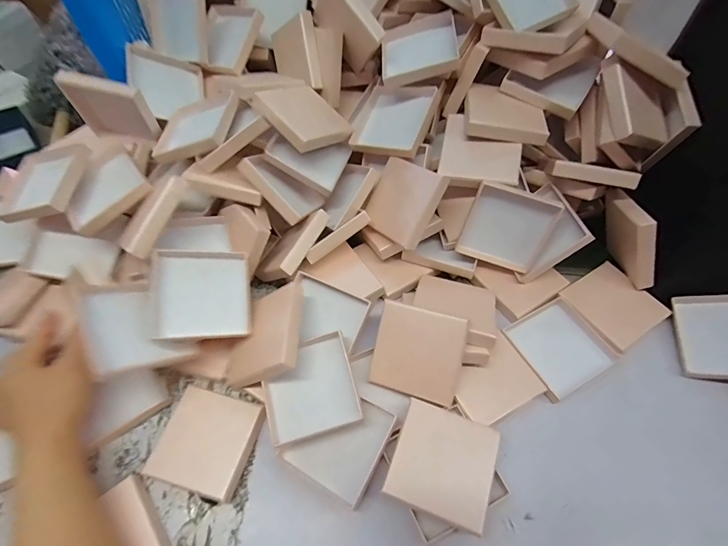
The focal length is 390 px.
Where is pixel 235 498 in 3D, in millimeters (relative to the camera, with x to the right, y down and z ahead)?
(-101, 178, 306)

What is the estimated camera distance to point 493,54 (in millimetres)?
372

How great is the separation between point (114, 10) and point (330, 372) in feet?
1.42

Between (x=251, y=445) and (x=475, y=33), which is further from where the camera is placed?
(x=475, y=33)

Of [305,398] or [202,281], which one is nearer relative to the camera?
[305,398]

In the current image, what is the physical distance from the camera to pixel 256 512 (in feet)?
0.99

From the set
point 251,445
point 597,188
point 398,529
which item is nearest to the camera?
point 398,529

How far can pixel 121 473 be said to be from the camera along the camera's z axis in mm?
316

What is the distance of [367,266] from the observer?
40.2cm

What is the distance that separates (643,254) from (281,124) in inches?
14.20

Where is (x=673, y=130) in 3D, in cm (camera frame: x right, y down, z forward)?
(29.2, -13.5, 36.6)

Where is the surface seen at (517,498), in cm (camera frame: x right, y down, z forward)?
(12.0, 17.7, 30.4)

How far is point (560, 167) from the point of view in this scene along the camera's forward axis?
1.216 feet

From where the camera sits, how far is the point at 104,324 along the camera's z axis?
0.31 m

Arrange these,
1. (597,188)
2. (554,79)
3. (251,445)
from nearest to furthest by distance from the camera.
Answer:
1. (251,445)
2. (597,188)
3. (554,79)

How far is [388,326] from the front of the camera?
34.5 centimetres

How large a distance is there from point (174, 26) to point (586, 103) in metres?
0.46

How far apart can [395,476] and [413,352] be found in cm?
10.0

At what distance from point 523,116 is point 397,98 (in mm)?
130

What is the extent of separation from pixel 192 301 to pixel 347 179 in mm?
238

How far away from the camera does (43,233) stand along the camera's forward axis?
384mm

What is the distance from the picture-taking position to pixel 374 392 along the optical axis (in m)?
0.35

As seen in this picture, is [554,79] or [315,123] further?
[554,79]
